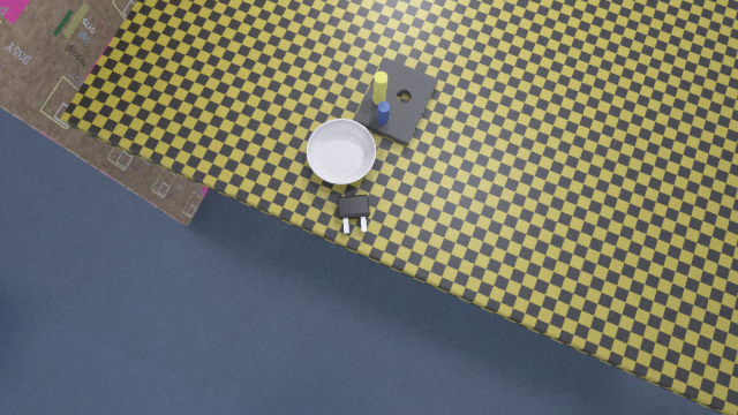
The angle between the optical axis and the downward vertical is 15 deg.
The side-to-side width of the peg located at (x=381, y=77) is 1.6 cm.
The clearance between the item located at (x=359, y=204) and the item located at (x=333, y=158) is 1.5 cm.
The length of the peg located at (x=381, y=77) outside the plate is 5.9 cm.
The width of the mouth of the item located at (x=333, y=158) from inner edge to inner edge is 8.5 cm.
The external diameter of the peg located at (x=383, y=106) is 1.5 cm.
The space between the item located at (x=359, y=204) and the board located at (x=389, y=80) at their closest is 8.8 cm.
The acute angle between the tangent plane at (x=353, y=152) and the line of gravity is 90 deg.
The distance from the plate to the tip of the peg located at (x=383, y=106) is 3.8 cm.
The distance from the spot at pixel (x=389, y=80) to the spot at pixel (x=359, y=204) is 18.0 cm.
